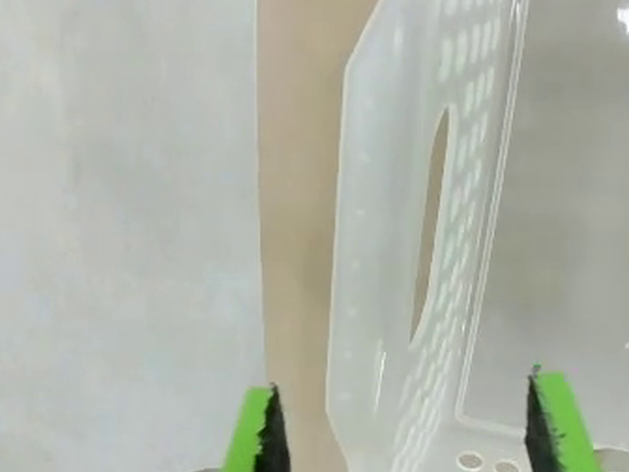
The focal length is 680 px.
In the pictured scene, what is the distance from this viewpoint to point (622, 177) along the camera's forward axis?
0.647 ft

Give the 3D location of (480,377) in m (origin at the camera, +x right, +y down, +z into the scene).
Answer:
(0.060, 0.052, 0.239)

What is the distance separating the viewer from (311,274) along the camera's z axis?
0.796 ft

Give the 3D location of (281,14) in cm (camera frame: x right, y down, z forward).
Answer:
(-1.1, -7.0, 20.8)

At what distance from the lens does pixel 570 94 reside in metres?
0.195

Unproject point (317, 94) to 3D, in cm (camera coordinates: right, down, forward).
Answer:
(0.1, -4.5, 21.5)

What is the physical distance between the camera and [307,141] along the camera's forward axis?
0.727 ft

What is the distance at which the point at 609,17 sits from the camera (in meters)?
0.181

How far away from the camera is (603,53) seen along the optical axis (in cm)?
18.6

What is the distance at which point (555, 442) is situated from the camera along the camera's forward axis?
0.117 meters

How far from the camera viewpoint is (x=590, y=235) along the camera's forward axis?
208mm

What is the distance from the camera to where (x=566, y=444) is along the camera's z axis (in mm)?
115
